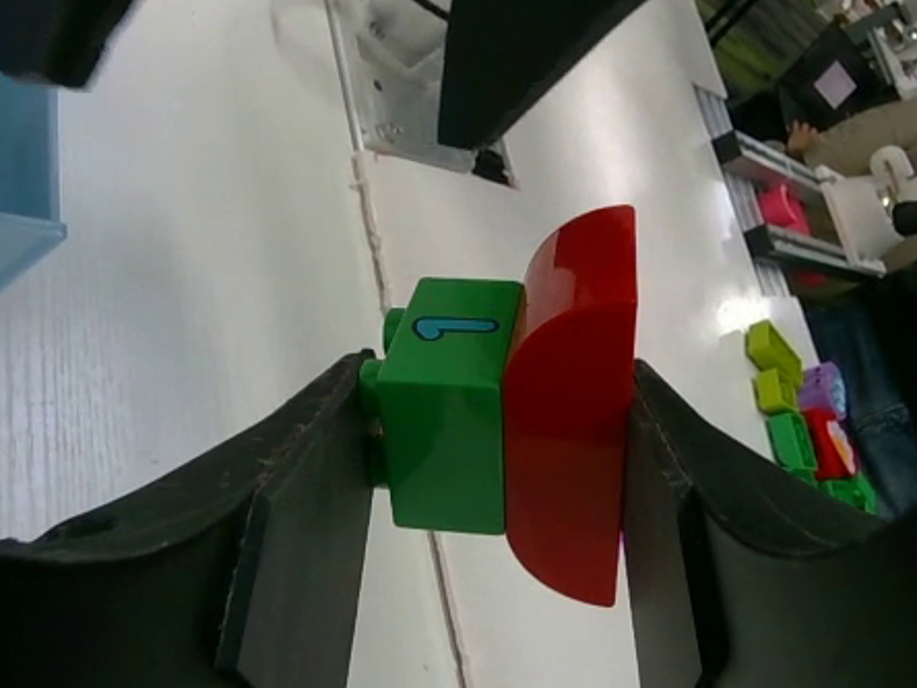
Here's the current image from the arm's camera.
To stop the red lego at 575,331 from being pushed sideways into the green lego at 432,393, which side of the red lego at 575,331 should a stopper go on, right or left, as the camera sees it?
Left.
In a pixel editor, which arrow, right or left, would you hold to drag a marker placed on the green lego at 432,393 over to the red lego at 575,331?
Right.
